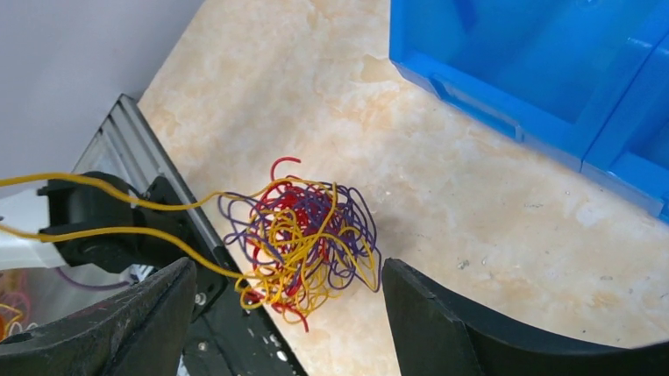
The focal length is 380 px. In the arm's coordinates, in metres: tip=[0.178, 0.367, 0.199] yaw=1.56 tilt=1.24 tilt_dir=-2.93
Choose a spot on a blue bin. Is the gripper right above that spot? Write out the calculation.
Blue bin: pixel (534, 63)
Spot straight below the gripper: (422, 298)
Offset right in the picture ≈ 0.104 m
Offset up in the picture ≈ 0.167 m
Picture right, in the arm's axes = (cos(yaw), sin(yaw)) = (cos(1.56), sin(1.56)) = (0.011, 1.000)
Picture up, in the arm's axes = (-sin(yaw), cos(yaw)) = (-1.000, 0.011)
Move = offset right × picture right + offset up × picture up = 0.104 × (0.011, 1.000) + 0.167 × (-1.000, 0.011) = (-0.166, 0.106) m
Goal = tip + move = (0.178, 0.367) + (-0.166, 0.106) = (0.012, 0.473) m
Distance to move = √((-0.166)² + 0.106²) = 0.197 m
Lined up (within 0.02 m)? 0.197 ≥ 0.02, so no
